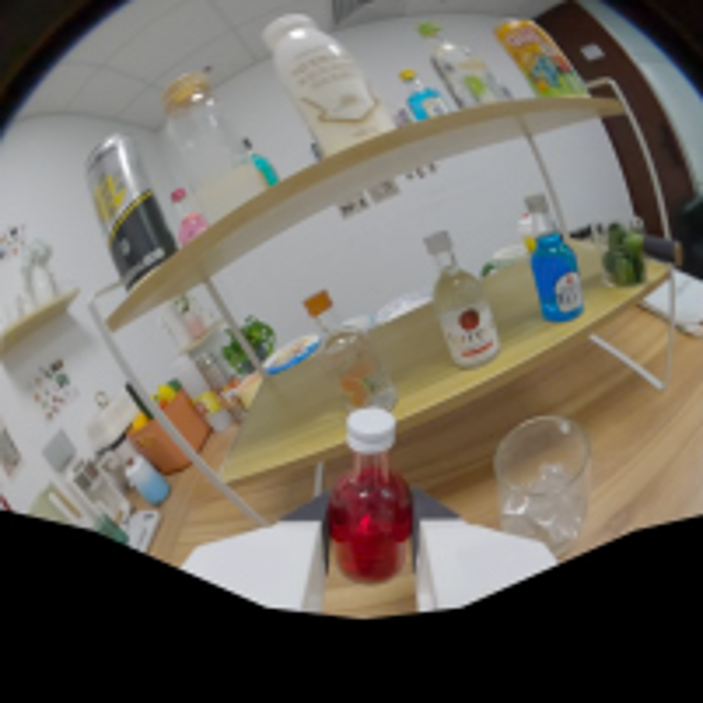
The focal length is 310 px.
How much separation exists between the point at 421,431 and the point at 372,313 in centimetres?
171.0

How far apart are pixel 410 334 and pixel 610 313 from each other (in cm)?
20.2

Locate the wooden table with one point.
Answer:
[673,424]

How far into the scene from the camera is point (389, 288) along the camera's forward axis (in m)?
2.016

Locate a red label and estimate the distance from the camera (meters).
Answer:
[463,309], 0.192 meters

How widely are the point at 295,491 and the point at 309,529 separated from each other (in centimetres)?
37.4

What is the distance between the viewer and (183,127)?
0.140m

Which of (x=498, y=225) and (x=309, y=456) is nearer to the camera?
(x=309, y=456)

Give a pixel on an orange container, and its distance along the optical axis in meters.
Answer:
(183, 417), 0.666 meters

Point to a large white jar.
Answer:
[323,82]

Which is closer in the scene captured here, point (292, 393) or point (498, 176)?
point (292, 393)

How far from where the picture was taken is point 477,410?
393 mm

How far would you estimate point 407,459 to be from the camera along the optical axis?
0.381m

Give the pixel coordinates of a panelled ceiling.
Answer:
(365,1)

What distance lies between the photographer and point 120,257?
0.167 meters

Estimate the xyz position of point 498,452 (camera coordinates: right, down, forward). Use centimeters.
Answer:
(9.0, 6.3, 16.5)

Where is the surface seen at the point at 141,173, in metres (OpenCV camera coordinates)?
(-0.169, -0.139, 0.164)

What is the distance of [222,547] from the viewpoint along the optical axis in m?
0.070

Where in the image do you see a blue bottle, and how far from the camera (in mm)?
[554,271], 182 mm

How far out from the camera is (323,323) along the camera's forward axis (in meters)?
0.202

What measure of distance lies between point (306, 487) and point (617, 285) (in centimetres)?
46.3

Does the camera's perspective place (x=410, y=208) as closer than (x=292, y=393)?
No

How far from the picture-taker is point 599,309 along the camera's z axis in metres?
0.183
